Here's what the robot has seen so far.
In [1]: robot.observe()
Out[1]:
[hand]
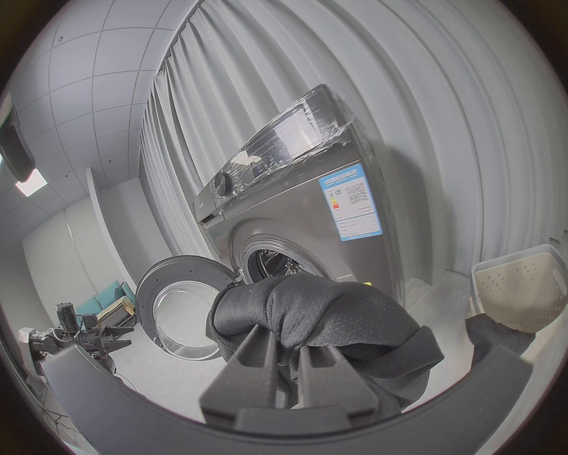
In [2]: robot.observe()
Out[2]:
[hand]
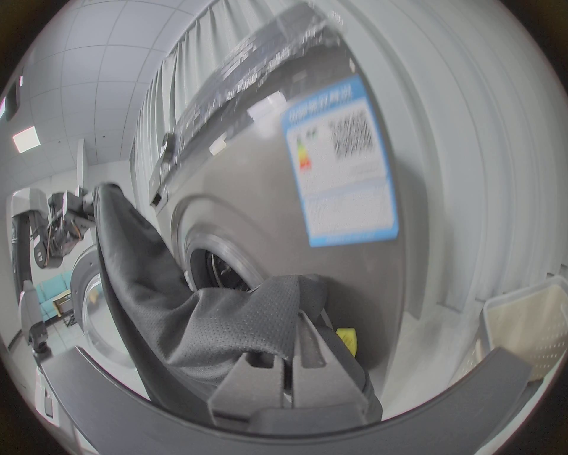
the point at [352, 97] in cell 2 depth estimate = 7.8 centimetres
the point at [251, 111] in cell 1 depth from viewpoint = 76.1 centimetres
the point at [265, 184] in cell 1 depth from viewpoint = 28.7 centimetres
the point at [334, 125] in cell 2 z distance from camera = 9.1 centimetres
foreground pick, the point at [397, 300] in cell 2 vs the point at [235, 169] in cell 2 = the point at [397, 300] in cell 2
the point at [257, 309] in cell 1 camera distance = 7.3 centimetres
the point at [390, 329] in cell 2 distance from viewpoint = 10.6 centimetres
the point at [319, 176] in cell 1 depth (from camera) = 22.5 centimetres
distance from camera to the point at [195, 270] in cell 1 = 46.8 centimetres
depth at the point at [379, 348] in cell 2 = 11.5 centimetres
